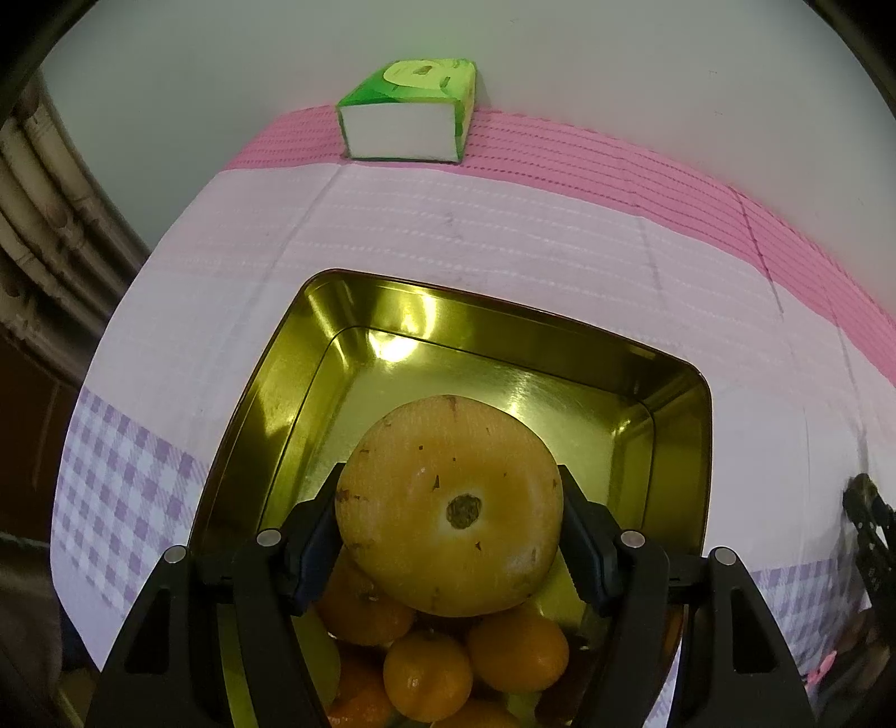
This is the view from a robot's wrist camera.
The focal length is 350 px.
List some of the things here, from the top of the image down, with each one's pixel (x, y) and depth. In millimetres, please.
green and white box: [420, 110]; 194 mm
gold metal tray: [630, 420]; 156 mm

